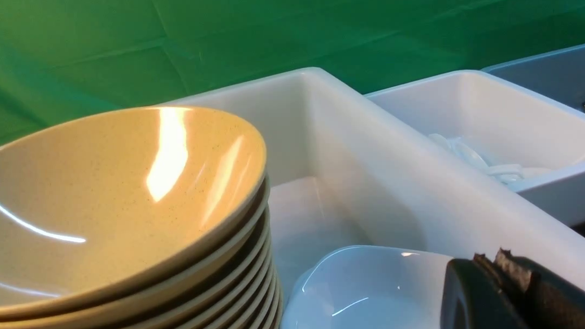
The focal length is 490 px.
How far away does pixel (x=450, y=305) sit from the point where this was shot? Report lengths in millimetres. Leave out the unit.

109

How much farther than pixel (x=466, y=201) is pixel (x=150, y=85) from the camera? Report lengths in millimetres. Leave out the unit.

306

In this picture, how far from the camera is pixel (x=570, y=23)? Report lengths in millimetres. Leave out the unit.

726

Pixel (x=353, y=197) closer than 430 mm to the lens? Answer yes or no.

no

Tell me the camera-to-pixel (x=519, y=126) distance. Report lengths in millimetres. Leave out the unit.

602

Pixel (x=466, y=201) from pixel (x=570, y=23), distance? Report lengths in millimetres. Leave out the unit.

531

